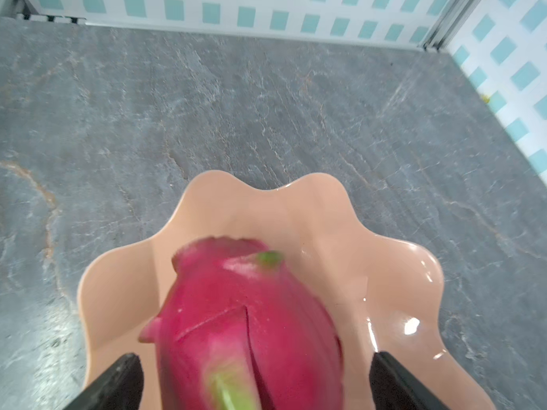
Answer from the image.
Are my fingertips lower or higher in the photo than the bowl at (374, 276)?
In the photo, the fingertips appear lower than the bowl at (374, 276).

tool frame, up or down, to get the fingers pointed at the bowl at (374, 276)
It's down in the gripper's frame.

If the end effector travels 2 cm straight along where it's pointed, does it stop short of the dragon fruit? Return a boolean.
false

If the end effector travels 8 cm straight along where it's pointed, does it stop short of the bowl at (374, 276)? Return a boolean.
true

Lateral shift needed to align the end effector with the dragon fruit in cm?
Maybe 0.4 cm left.

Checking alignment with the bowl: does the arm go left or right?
Right, no doubt.

